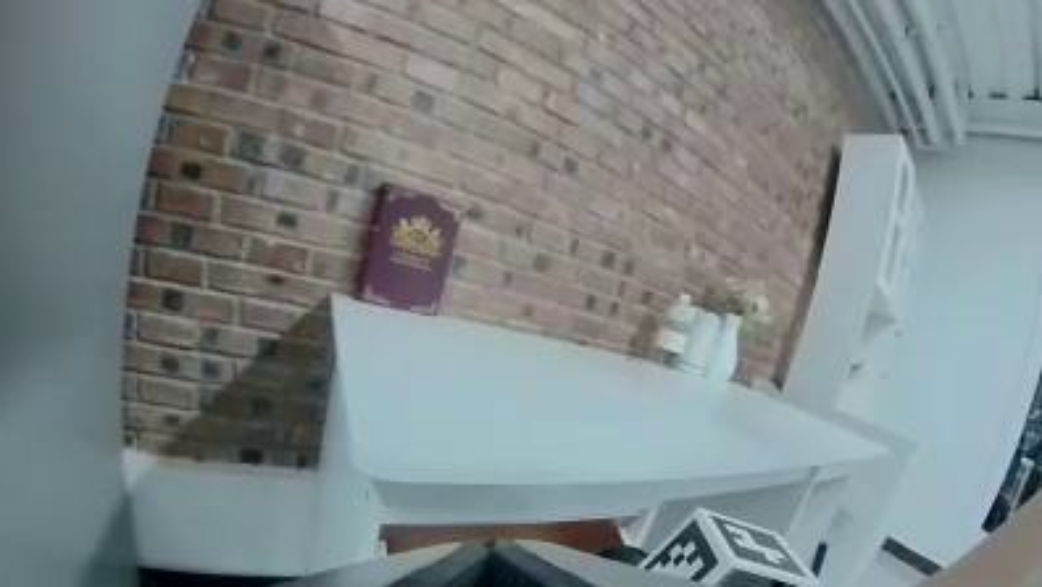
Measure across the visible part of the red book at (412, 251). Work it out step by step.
Real span ≈ 15.2 cm
Edges: (370, 241), (450, 260)
Apparent span = √((450 − 370)² + (260 − 241)²) = 82 px
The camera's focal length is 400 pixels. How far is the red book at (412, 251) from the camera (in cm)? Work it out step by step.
Depth = focal length × real span / apparent span = 400 × 15.2 / 82 = 74.1 cm
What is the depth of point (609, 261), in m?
0.988
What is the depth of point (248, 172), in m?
0.608
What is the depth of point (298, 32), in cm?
57.0
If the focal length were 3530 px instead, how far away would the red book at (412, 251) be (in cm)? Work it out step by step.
Depth = focal length × real span / apparent span = 3530 × 15.2 / 82 = 654.3 cm
